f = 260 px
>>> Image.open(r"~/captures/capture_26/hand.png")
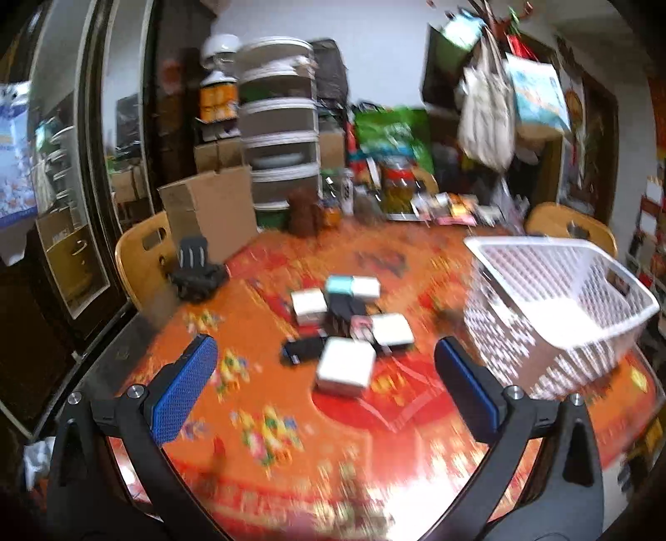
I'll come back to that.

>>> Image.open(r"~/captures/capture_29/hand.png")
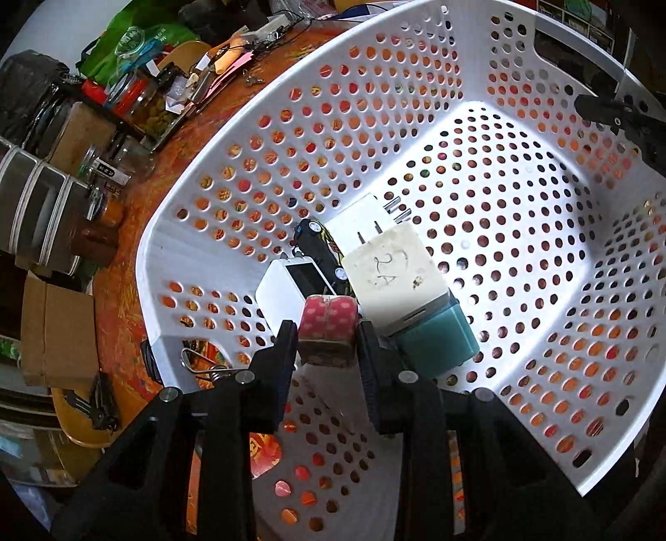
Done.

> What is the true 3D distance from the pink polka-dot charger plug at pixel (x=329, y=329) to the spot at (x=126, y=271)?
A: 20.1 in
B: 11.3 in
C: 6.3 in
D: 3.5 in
A: 20.1 in
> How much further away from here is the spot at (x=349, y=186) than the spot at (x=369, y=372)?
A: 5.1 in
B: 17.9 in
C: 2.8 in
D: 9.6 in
A: 5.1 in
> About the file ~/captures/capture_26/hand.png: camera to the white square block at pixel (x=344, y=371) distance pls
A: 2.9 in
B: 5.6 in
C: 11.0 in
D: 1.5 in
C: 11.0 in
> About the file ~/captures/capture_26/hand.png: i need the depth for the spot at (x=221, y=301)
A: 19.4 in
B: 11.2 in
A: 19.4 in
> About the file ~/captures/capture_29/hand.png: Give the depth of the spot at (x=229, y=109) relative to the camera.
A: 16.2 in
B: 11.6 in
A: 16.2 in
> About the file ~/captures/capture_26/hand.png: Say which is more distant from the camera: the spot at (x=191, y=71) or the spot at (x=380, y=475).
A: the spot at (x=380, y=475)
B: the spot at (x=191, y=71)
B: the spot at (x=191, y=71)
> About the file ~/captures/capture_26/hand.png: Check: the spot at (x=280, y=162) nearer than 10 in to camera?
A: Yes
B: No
B: No
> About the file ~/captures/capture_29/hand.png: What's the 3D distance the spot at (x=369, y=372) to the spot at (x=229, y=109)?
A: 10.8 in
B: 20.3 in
B: 20.3 in
